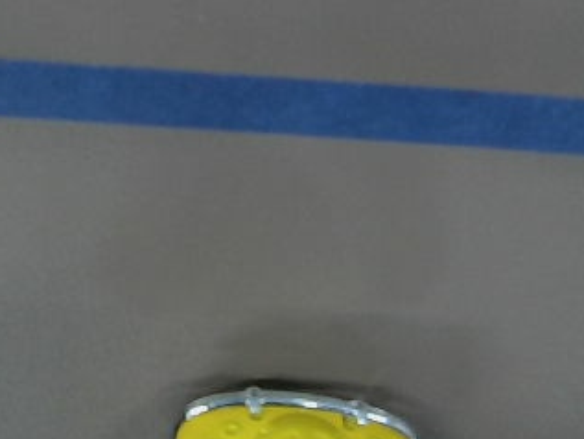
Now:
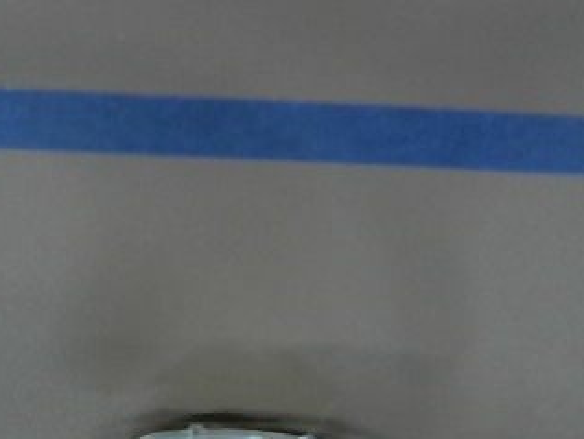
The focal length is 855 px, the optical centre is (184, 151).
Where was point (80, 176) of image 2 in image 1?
[154, 149]
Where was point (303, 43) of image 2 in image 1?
[369, 28]
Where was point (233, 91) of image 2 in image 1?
[301, 71]
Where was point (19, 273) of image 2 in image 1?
[92, 241]
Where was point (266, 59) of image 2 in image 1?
[334, 42]
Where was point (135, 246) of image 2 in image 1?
[202, 216]
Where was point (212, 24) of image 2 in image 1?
[286, 9]
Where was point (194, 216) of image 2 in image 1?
[258, 189]
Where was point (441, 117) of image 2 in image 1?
[493, 99]
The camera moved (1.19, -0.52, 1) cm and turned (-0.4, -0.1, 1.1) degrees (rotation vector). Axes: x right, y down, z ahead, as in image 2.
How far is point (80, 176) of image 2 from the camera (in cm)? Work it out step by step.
In image 1: (154, 149)
Lens distortion: small
With the camera's turn undone = (154, 149) rotated by (0.4, 0.1, -1.1) degrees = (155, 144)
Disparity in x = 155 - 80 = 75 px
Pixels from centre = 155 - 184 = -29 px
Depth = (focal length · move right - pixels from centre · move ahead) / disparity = (855 · 1.19 - (-29) · 1) / 75 = (1017.45 - (-29)) / 75 = 1046.45 / 75 = 14.0 cm
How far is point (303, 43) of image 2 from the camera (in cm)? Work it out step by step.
In image 1: (369, 28)
Lens distortion: small
With the camera's turn undone = (369, 28) rotated by (0.4, 0.1, -1.1) degrees = (368, 18)
Disparity in x = 368 - 303 = 65 px
Pixels from centre = 368 - 184 = 184 px
Depth = (focal length · move right - pixels from centre · move ahead) / disparity = (855 · 1.19 - 184 · 1) / 65 = (1017.45 - 184) / 65 = 833.45 / 65 = 12.8 cm
